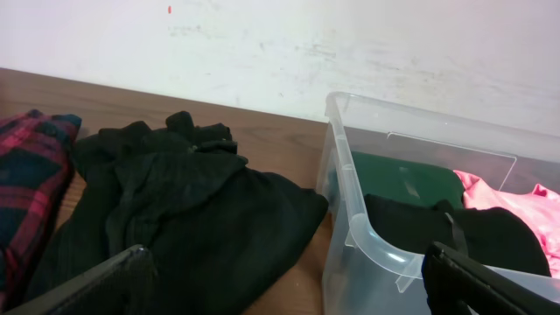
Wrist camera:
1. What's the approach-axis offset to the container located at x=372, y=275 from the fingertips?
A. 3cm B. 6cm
B.
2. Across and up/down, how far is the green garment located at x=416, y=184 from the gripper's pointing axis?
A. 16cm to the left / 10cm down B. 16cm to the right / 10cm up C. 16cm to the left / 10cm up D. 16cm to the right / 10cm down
D.
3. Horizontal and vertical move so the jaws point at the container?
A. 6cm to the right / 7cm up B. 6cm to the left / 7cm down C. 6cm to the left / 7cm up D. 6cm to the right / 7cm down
D.
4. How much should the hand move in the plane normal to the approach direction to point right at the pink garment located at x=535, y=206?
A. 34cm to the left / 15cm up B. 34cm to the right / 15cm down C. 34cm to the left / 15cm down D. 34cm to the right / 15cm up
B.
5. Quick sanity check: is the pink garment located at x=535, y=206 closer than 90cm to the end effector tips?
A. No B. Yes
B.
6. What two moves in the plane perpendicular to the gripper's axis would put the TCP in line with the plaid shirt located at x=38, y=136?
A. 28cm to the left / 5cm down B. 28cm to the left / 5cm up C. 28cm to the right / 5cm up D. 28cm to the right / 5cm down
A.
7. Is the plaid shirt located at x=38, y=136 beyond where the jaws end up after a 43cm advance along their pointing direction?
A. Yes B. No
B.
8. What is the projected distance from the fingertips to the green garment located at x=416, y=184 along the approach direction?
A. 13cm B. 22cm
B.
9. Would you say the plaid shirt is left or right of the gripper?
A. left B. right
A.
